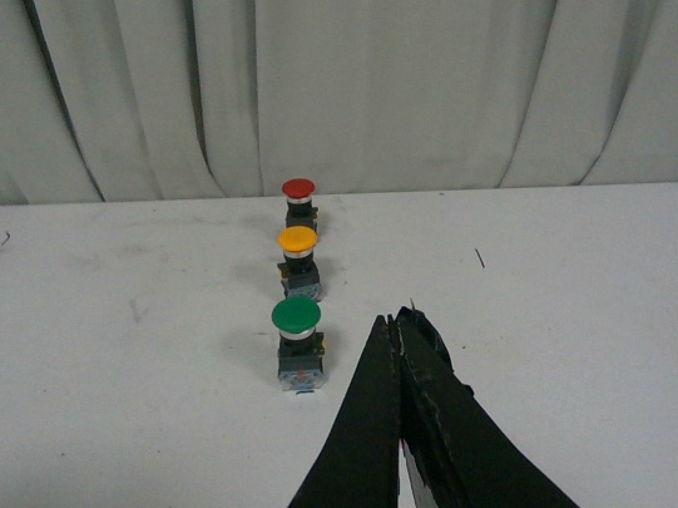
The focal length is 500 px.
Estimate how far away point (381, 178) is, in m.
0.692
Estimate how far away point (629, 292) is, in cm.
51.0
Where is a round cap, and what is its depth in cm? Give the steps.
Position in the image: (296, 314)
Edges: (272, 315), (320, 315)
Size in pixels = 320 - 272 = 48 px
Real size ≈ 3.7 cm
Depth = focal length × real size / size in pixels = 500 × 3.7 / 48 = 38.5 cm
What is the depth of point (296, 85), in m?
0.601
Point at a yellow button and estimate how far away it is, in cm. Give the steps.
Position in the image: (296, 238)
Edges: (278, 239), (316, 239)
Size in pixels = 316 - 278 = 38 px
Real size ≈ 3.6 cm
Depth = focal length × real size / size in pixels = 500 × 3.6 / 38 = 47.4 cm
